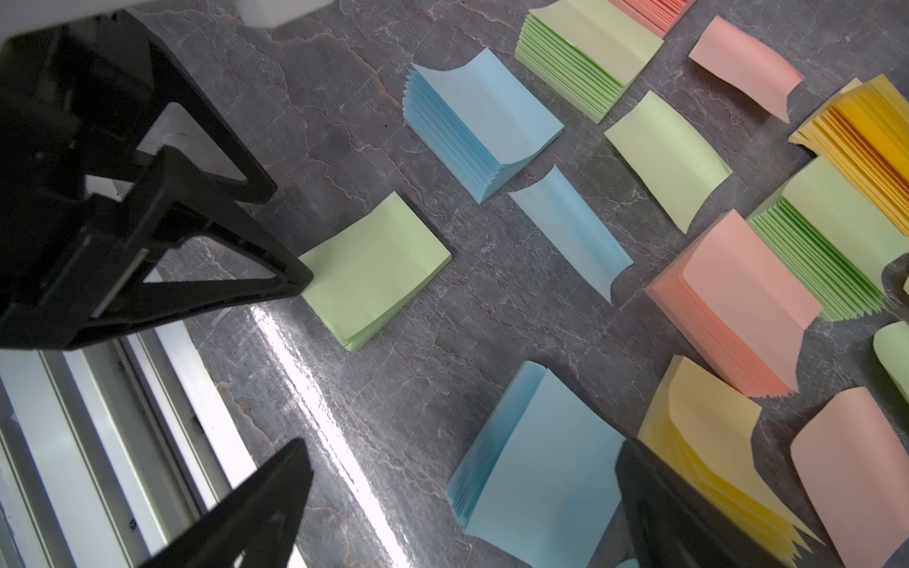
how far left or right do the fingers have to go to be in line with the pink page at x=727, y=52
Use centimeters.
20.3 cm to the right.
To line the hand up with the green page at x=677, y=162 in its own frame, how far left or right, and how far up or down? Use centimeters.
14.9 cm to the right / 5.4 cm up.
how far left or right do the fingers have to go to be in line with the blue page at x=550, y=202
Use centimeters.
5.7 cm to the right.
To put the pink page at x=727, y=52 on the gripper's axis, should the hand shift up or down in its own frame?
Up.
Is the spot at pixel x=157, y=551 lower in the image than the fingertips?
Yes.
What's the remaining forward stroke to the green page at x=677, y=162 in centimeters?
About 17.4 cm.
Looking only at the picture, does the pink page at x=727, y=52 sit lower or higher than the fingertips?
Higher.
